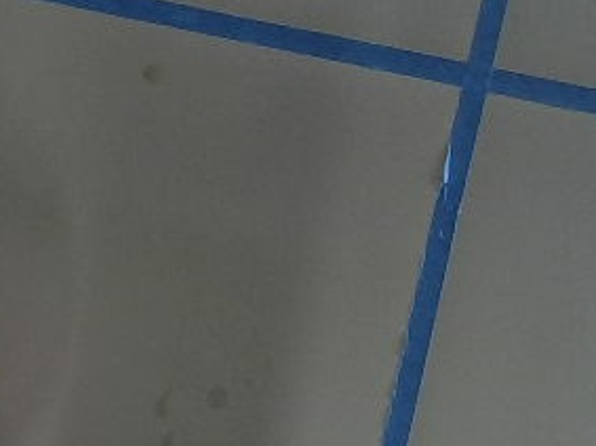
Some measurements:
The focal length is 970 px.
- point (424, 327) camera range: 38.8 centimetres
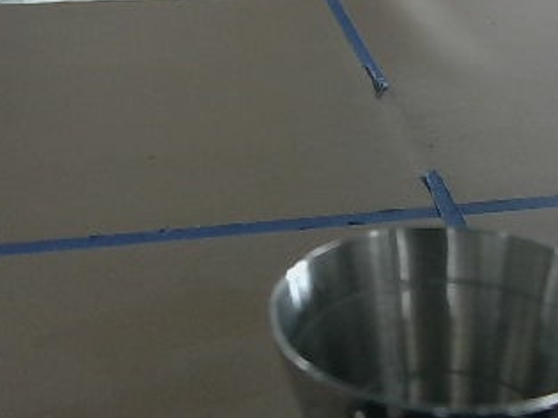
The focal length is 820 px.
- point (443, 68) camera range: 56.1 centimetres
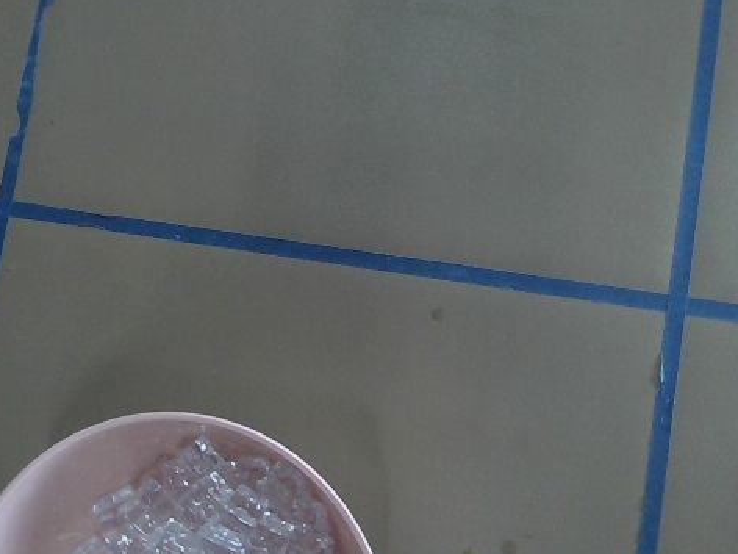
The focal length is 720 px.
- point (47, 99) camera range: 44.5 centimetres
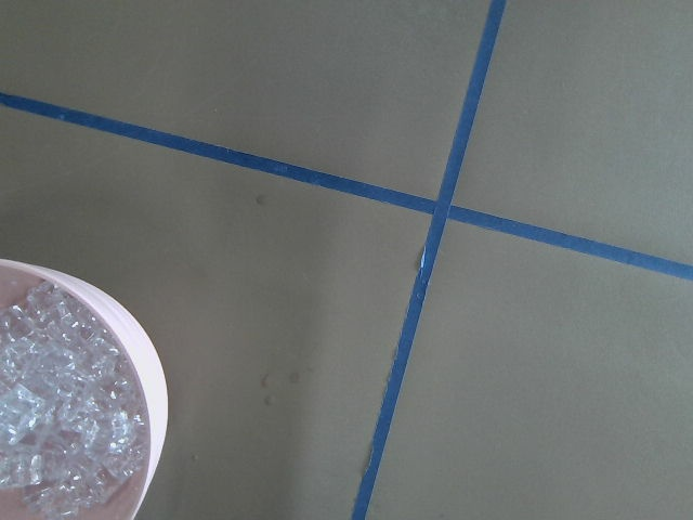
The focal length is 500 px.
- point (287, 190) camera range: 36.9 centimetres
